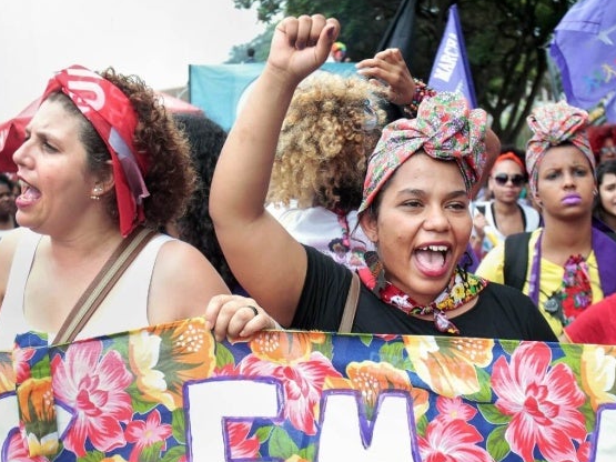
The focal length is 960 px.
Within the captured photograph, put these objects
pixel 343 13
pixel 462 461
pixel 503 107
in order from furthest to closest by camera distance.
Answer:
pixel 503 107, pixel 343 13, pixel 462 461

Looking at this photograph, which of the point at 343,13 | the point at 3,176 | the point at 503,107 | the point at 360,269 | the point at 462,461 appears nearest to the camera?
the point at 462,461

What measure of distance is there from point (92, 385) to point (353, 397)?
2.06 ft

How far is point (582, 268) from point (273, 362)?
2133 mm

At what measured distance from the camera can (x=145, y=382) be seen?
226 cm

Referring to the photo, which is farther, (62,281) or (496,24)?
(496,24)

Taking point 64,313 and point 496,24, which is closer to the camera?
point 64,313

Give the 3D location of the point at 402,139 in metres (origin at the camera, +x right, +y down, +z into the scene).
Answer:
(0.23, -0.23, 2.36)

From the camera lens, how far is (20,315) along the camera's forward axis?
2.57 metres

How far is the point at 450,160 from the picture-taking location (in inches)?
92.1

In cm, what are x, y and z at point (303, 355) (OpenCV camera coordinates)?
(-1, 28, 218)

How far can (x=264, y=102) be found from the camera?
214cm

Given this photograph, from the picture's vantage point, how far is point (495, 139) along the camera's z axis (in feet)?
10.8

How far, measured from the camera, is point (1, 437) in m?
2.31

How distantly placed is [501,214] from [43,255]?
4370 millimetres

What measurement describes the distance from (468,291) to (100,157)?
1.05 m

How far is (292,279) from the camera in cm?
222

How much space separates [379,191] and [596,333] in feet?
3.53

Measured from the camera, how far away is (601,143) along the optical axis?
21.7 ft

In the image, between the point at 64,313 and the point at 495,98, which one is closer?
the point at 64,313

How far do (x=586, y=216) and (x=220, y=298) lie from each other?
239 centimetres

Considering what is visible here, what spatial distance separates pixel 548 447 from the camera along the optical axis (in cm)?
203

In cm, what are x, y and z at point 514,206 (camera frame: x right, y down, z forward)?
(141, -17, 653)
